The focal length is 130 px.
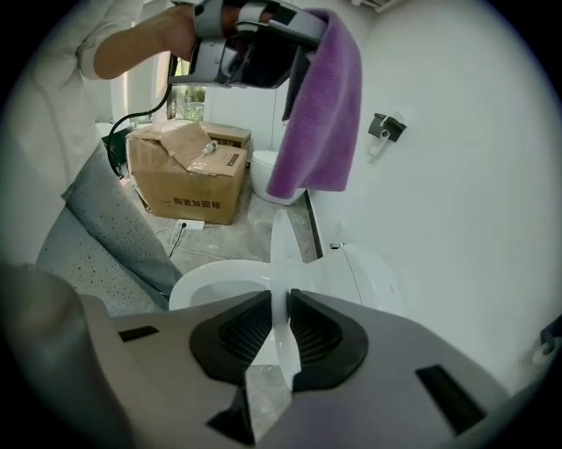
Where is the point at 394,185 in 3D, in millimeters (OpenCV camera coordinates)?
(544, -199, 514)

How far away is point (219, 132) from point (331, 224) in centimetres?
129.0

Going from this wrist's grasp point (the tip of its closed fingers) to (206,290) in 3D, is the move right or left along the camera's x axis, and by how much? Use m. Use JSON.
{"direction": "left", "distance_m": 0.260}

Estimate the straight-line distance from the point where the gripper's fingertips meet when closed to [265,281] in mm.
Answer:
399

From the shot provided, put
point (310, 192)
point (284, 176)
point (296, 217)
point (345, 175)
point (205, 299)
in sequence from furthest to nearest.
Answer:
point (310, 192)
point (296, 217)
point (205, 299)
point (345, 175)
point (284, 176)

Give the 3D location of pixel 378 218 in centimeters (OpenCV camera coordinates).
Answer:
(49.5, -3.9, 59.2)

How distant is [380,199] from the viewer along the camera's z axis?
59.4 cm

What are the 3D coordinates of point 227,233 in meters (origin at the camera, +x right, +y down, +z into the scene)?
(-0.425, 0.057, 0.990)

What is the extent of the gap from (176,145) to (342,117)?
0.957m

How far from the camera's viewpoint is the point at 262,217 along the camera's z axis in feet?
3.996

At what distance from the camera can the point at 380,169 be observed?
0.603 meters

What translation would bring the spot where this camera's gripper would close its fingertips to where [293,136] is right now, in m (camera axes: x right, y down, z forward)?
(0.017, -0.136, 0.001)

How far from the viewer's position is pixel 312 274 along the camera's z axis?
0.514m

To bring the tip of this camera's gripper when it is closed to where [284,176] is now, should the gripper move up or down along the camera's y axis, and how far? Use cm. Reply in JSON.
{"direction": "up", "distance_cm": 10.2}

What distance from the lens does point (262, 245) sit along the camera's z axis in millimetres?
1028

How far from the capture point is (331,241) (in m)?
0.971

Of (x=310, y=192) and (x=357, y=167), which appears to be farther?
(x=310, y=192)

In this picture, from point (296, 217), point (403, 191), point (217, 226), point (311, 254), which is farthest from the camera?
point (296, 217)

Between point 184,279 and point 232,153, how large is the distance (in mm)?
982

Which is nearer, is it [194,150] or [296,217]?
[194,150]

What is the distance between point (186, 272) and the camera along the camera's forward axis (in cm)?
71.5

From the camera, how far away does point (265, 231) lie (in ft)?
3.697

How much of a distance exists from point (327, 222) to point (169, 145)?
1.238 meters

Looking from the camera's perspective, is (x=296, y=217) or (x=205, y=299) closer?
(x=205, y=299)

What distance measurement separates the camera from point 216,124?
1.196 m

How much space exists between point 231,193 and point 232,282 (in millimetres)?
580

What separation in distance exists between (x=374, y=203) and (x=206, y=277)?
0.850 m
